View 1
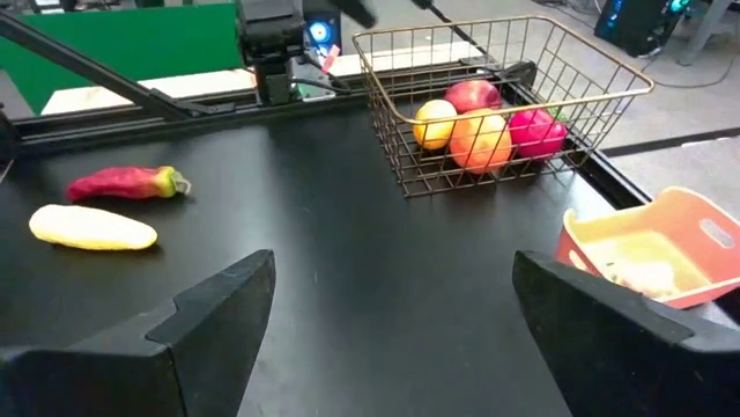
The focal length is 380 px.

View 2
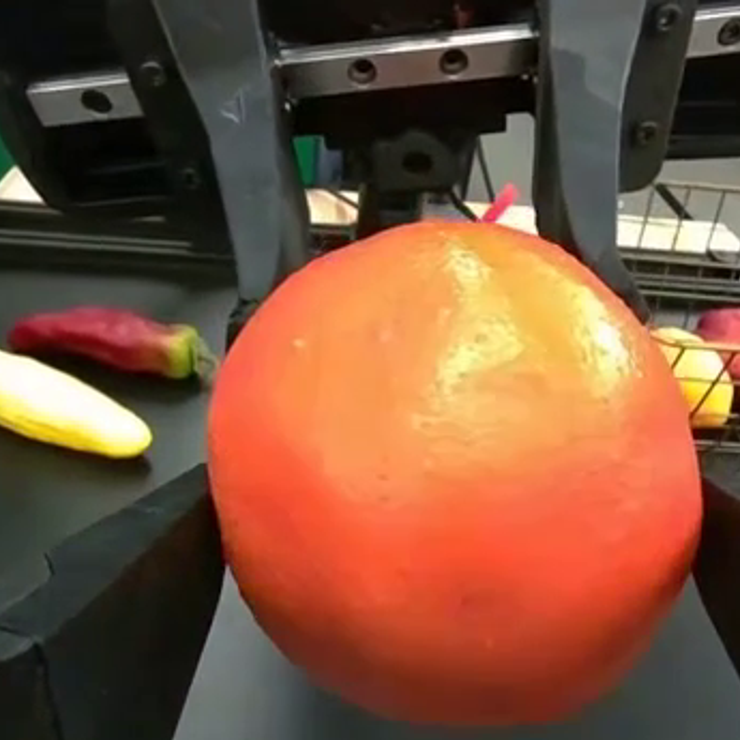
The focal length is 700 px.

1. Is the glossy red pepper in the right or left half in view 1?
left
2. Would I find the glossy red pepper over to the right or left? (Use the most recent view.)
left
